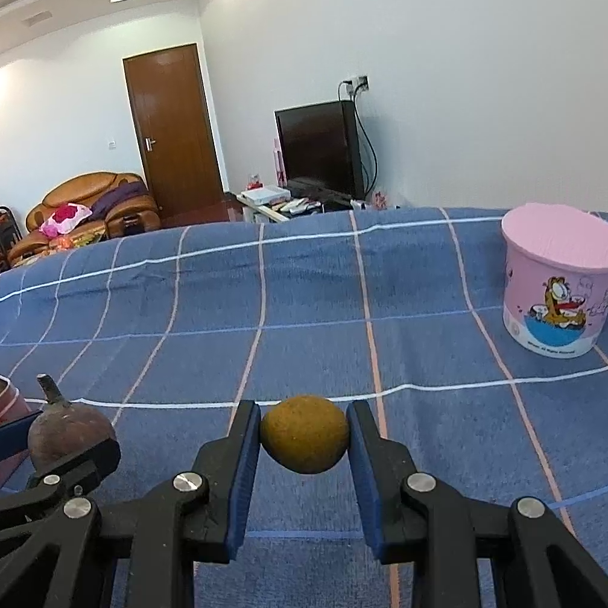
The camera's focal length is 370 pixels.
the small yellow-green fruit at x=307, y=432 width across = 25 mm
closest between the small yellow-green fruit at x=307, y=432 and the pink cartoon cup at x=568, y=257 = The small yellow-green fruit
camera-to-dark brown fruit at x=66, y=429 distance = 143 mm
